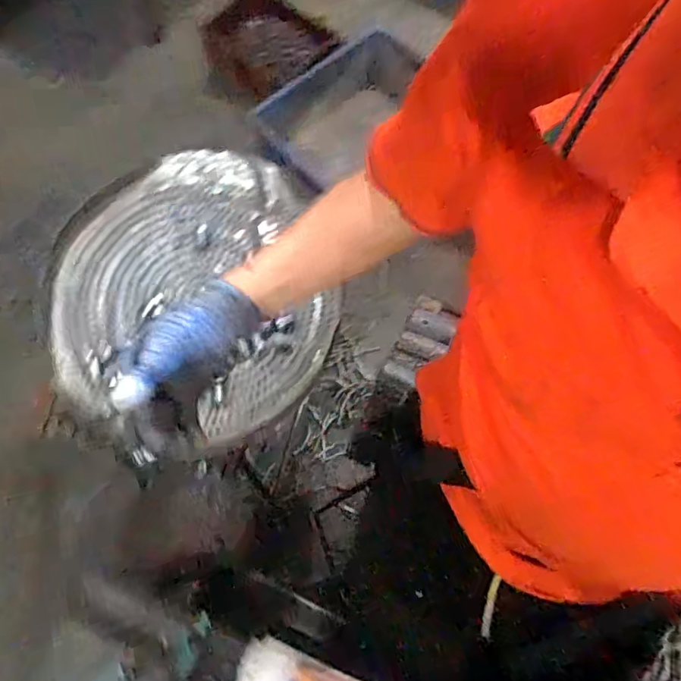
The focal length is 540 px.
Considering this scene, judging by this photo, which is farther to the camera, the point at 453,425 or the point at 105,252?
the point at 105,252

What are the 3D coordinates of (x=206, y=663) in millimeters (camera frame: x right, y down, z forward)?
(-127, 308, 511)

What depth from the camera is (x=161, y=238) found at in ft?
2.382

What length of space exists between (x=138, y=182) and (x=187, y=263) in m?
0.134

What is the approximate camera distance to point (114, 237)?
2.380ft

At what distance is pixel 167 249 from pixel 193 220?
0.178 ft

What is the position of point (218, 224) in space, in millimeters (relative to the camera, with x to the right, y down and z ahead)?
(-167, -158, 732)

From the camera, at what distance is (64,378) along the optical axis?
2.164 feet

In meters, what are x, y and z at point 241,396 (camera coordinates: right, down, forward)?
(-0.121, 0.069, 0.657)

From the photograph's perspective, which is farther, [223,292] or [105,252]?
[105,252]

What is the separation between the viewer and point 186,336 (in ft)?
1.291

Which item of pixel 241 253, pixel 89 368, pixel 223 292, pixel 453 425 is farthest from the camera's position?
pixel 241 253

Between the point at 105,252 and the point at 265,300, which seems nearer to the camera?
the point at 265,300

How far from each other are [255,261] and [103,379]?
0.319 metres

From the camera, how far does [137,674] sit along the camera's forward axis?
0.501 metres

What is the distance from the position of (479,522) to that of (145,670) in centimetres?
34.1

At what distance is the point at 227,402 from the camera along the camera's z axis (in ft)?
2.147

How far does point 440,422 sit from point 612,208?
0.339m

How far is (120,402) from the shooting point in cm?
35.5

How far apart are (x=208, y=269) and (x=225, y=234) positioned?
0.055m

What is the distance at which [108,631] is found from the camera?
53.3 cm

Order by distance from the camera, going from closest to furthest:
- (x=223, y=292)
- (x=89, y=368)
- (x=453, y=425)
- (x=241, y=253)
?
(x=223, y=292) < (x=453, y=425) < (x=89, y=368) < (x=241, y=253)

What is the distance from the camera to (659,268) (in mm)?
208
